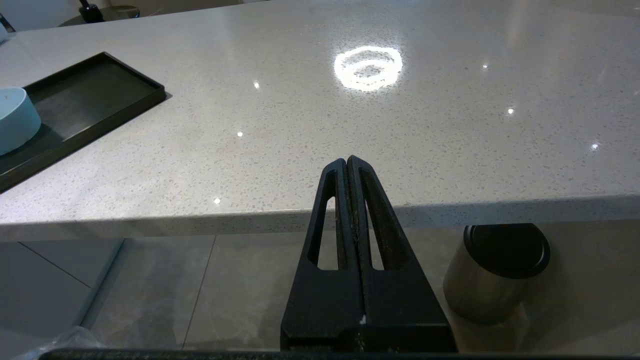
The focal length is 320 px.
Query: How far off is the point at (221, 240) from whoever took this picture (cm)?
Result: 125.9
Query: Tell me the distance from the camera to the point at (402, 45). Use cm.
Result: 49.7
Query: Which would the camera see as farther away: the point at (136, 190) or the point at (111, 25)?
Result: point at (111, 25)
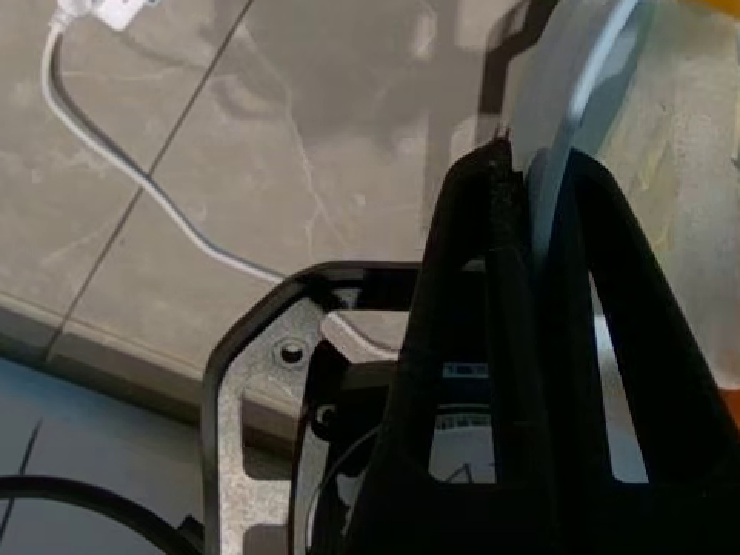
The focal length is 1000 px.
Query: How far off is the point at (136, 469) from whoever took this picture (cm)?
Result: 96.7
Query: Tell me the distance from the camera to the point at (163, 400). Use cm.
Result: 106.5
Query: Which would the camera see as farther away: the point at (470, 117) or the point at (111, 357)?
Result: point at (111, 357)
